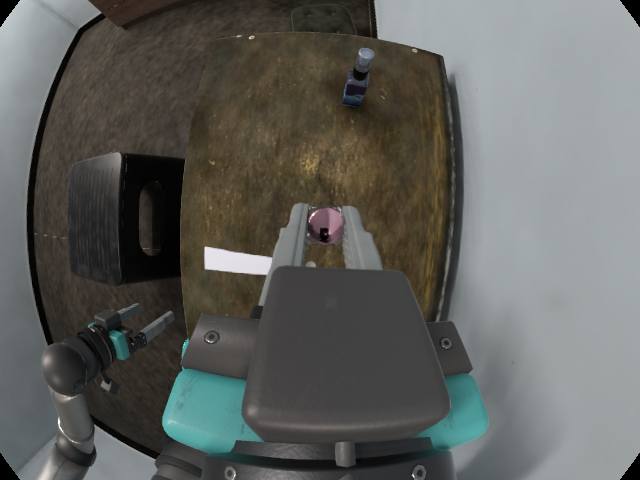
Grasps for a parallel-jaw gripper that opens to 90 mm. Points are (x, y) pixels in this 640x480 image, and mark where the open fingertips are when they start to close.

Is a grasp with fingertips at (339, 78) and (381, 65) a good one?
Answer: Yes

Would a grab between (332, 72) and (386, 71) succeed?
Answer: Yes

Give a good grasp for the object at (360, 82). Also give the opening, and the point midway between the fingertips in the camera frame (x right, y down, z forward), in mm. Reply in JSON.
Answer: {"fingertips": [[342, 65], [377, 76]], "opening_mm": 38, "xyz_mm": [42, -176, 194]}

